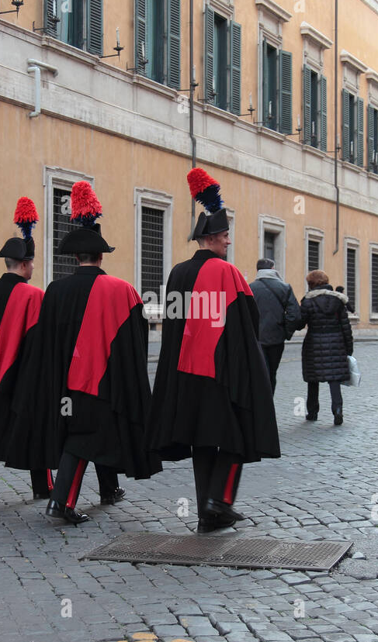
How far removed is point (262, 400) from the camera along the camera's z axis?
6.60 metres

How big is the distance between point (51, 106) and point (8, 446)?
12428 mm

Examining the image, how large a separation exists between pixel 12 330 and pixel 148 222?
49.1ft

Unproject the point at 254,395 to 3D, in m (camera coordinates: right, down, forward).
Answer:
(0.36, 0.42, 6.60)

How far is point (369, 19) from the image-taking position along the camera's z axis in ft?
119

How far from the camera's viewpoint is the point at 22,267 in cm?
763

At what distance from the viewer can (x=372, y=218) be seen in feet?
118

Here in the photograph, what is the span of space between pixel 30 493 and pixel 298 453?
2790mm

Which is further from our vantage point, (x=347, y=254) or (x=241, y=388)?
(x=347, y=254)

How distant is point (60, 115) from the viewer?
750 inches

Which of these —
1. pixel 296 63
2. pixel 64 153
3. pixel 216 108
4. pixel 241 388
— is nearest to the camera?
pixel 241 388

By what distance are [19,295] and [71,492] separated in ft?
4.51

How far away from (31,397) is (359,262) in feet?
93.2

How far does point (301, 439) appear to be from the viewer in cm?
1090

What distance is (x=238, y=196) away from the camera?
1022 inches

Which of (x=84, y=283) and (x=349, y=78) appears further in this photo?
(x=349, y=78)

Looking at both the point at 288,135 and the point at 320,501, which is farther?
the point at 288,135

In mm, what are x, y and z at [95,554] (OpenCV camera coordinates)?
(-477, 1189, 6020)

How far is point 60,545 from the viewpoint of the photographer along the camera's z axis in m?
6.28

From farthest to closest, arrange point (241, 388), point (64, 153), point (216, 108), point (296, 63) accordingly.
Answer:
point (296, 63), point (216, 108), point (64, 153), point (241, 388)

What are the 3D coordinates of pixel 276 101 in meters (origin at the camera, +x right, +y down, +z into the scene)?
(2.06, -5.15, 28.03)

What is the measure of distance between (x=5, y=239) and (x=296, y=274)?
13.0 m

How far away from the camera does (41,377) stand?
23.3 feet
